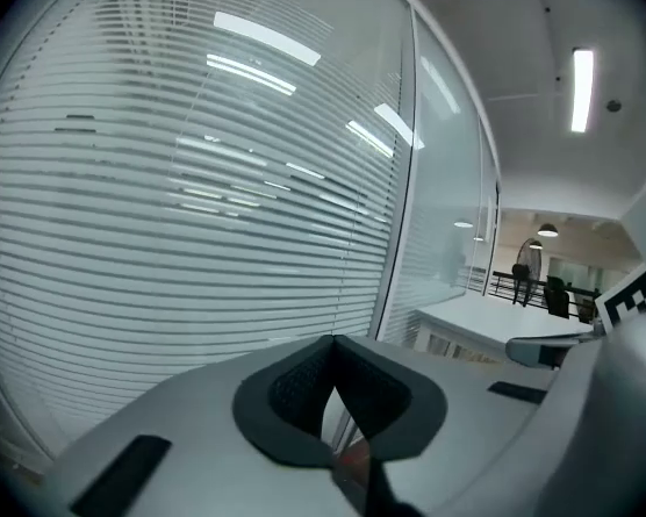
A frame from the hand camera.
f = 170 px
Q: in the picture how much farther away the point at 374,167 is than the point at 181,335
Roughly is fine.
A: 15 cm
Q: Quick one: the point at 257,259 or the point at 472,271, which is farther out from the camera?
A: the point at 472,271
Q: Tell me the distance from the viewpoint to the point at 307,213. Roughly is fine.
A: 31 cm
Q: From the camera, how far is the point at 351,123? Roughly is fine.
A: 32 cm
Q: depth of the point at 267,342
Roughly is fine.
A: 30 cm
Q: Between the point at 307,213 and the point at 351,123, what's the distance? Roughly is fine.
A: 23 cm
